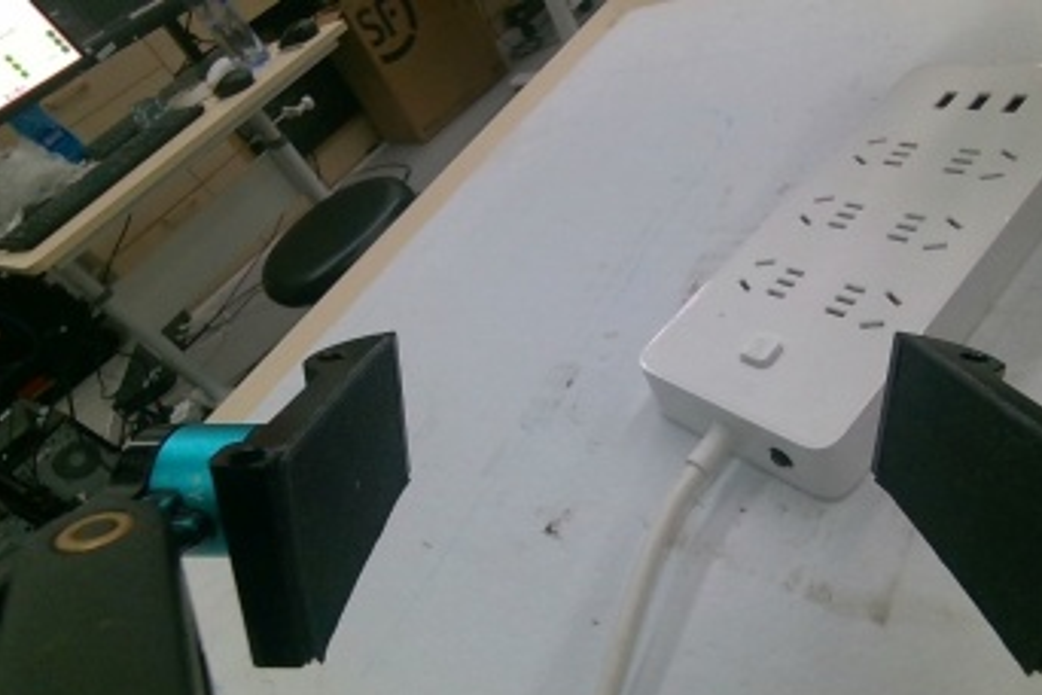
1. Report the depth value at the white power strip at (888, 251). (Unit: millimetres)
244
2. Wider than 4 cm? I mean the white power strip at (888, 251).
yes
